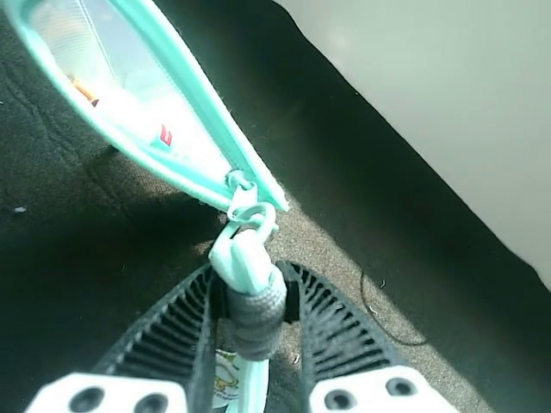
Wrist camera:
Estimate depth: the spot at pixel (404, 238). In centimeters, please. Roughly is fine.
39cm.
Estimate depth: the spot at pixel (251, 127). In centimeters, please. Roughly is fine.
38cm.
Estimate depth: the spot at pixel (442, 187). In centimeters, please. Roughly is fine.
44cm.
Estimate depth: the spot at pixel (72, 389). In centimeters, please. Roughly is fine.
7cm.
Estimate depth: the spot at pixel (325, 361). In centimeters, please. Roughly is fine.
9cm.
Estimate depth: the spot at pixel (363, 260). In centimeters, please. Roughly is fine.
36cm.
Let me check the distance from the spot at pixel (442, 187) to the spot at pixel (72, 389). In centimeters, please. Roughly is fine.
43cm.
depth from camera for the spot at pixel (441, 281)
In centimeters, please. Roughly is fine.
38cm.
